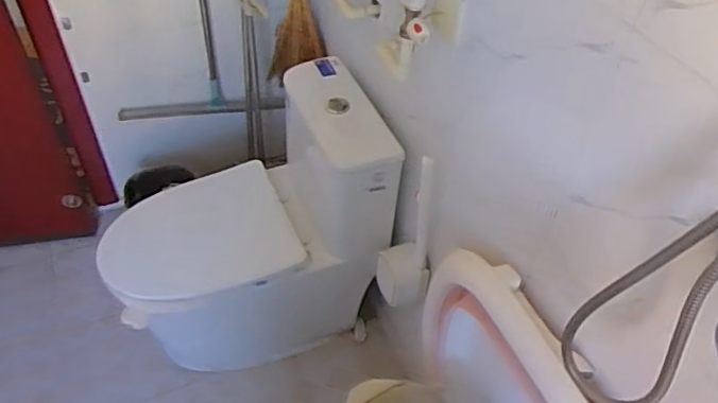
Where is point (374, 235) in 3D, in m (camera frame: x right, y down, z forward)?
(0.038, 0.085, 1.479)

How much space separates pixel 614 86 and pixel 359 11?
2.393ft

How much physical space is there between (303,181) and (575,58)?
0.975m

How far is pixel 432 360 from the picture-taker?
4.412ft

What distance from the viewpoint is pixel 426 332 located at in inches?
52.38

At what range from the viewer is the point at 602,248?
85.1 cm

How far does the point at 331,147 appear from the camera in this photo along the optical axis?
1.385 meters

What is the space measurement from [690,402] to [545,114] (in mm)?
449

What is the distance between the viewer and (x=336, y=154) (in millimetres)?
1368

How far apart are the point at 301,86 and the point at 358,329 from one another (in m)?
0.745

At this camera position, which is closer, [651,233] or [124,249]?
[651,233]

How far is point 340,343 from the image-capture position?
177.7cm

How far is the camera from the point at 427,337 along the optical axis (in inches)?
52.38

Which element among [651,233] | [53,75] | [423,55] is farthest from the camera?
[53,75]

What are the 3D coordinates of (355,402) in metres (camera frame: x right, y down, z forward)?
(-0.007, 0.399, 1.197)

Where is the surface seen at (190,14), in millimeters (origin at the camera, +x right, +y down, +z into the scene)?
(-477, -532, 1710)

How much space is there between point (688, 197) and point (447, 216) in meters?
0.669

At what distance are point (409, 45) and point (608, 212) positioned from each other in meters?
0.498

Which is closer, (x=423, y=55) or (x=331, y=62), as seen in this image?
(x=423, y=55)

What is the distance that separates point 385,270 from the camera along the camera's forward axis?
147.6 cm

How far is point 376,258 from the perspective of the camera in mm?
1511

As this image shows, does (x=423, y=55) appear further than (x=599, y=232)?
Yes

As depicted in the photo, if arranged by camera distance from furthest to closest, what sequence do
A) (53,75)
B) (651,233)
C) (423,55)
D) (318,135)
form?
(53,75), (318,135), (423,55), (651,233)
